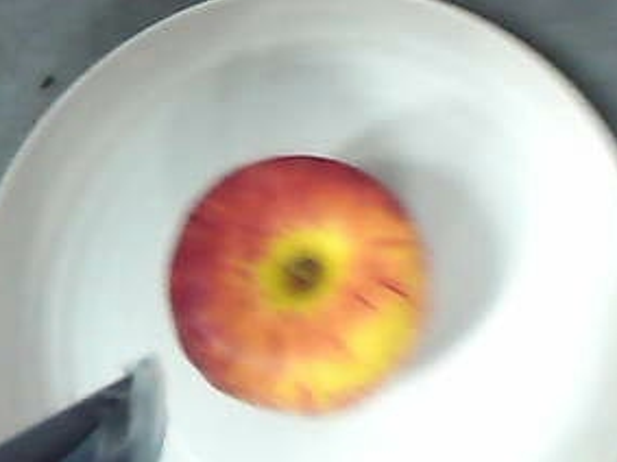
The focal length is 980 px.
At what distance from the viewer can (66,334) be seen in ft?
1.02

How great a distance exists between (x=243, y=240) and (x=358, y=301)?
3.2 centimetres

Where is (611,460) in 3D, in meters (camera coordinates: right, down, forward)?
(0.084, 0.065, 0.268)

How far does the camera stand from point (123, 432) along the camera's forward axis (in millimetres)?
119

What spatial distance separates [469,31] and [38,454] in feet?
0.69

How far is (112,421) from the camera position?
0.12 meters

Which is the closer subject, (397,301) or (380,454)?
(397,301)

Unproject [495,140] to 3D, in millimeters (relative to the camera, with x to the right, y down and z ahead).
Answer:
(58, -28, 299)

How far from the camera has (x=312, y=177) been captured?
0.809 ft

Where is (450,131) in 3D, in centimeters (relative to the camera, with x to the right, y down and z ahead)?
(4.4, -3.1, 30.5)

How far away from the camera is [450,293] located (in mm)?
301

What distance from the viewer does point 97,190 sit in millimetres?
315

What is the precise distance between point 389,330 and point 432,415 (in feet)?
0.22

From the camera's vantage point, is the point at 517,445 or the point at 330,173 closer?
the point at 330,173

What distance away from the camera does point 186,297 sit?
9.73 inches

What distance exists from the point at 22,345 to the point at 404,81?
139 mm

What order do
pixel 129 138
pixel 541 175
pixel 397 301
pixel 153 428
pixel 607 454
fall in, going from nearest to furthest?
pixel 153 428 < pixel 397 301 < pixel 607 454 < pixel 541 175 < pixel 129 138

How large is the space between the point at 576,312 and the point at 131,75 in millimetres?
154

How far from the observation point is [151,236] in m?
0.32

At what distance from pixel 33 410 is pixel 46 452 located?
0.677 ft

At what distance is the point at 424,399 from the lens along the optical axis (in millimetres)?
297

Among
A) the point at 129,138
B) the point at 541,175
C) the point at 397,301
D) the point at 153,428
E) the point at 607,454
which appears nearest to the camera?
the point at 153,428

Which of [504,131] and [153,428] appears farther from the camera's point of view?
[504,131]
